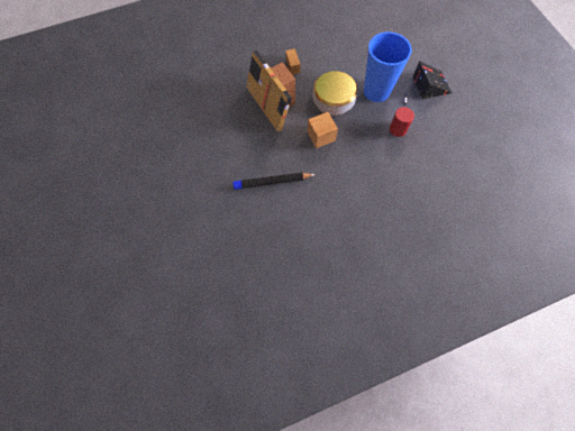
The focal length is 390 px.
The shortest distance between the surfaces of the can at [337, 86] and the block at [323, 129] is 2.1 cm.
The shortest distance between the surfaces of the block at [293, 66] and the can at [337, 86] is 5.1 cm.
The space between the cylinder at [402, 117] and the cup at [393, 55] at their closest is 4.9 cm.
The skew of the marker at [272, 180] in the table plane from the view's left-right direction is 8 deg.
